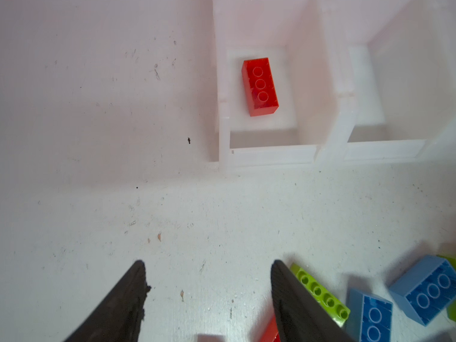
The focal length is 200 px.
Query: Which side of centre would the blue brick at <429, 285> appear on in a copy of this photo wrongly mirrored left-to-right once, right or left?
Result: left
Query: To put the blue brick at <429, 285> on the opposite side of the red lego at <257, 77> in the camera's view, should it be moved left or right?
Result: left
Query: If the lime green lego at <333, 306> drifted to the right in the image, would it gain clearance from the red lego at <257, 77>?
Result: yes
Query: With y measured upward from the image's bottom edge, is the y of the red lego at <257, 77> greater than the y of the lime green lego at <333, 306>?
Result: yes
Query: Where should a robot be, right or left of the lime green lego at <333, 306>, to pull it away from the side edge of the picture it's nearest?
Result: left
